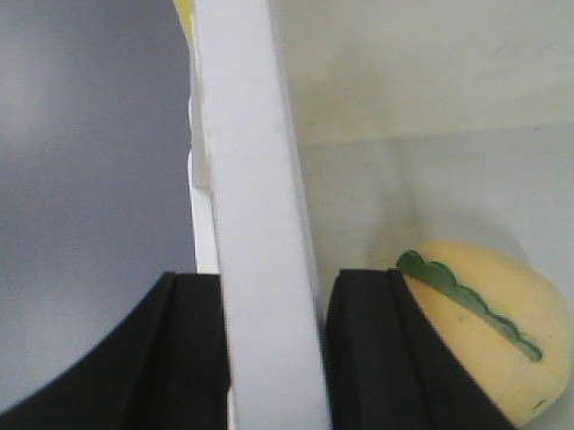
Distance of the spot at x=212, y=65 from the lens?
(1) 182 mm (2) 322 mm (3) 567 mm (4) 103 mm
(4)
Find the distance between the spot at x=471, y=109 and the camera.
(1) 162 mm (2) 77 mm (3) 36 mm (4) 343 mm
(4)
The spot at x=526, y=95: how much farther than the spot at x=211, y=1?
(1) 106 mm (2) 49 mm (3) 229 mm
(3)
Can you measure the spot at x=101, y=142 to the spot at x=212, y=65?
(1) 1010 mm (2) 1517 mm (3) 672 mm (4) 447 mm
(1)
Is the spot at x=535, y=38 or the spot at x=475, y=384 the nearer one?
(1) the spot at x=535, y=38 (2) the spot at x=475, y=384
(2)
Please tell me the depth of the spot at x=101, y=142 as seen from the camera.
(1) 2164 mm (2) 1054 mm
(2)
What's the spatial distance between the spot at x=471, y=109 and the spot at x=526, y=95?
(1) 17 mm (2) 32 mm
(2)
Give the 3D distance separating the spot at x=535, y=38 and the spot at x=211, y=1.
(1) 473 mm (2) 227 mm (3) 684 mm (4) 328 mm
(2)
